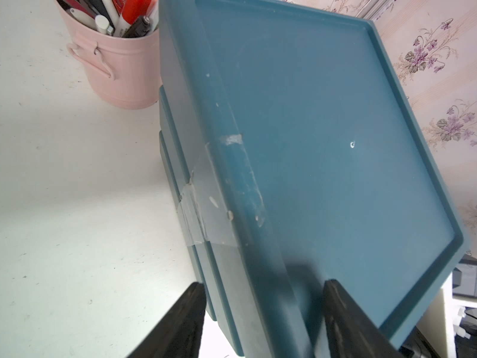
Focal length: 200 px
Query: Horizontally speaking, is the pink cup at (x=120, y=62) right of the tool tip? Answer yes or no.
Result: No.
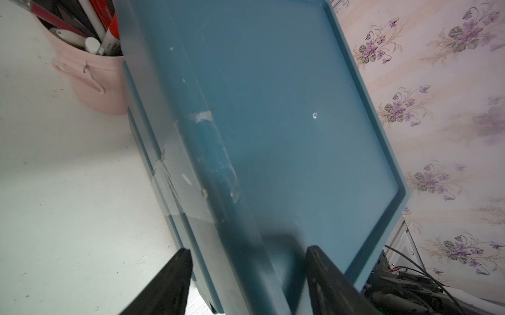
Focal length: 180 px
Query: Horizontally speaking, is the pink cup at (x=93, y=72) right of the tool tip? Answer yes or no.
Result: No.
